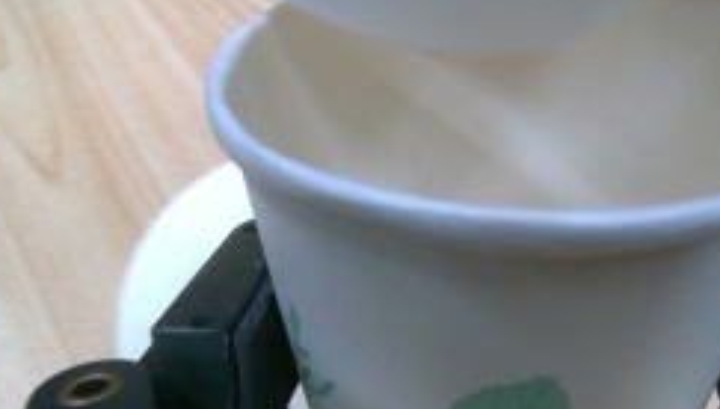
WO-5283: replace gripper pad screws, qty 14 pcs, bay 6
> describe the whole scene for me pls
A pale cup with green markings fills most of the right side, and the bottom of another pale object hangs over its opening. A black mechanical part with a brass-coloured ring is at the lower left. Behind them are a white rounded object and a light wood-grain surface.
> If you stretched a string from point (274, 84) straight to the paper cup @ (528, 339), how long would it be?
approx. 4.5 centimetres
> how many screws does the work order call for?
It calls for 14 pcs.
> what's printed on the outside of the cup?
Green leaf shapes
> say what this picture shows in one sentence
A close-up of a pale paper cup with a black gripper part beside it and another pale rounded object just above its opening.
